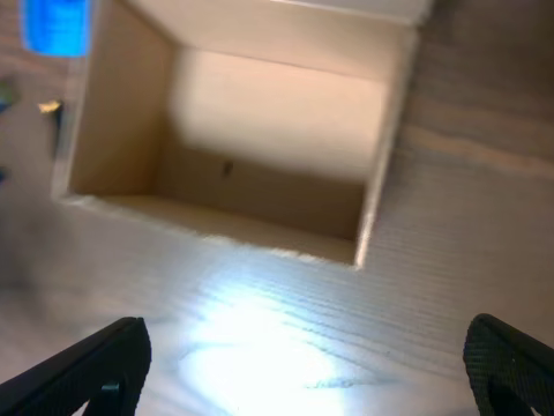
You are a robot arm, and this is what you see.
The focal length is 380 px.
end effector line-up move for the blue package = left: 211 millimeters / up: 85 millimeters
TCP lateral offset to the box near <231, 132> = left: 63 millimeters
remaining fingertip advance to the box near <231, 132> = 242 millimeters
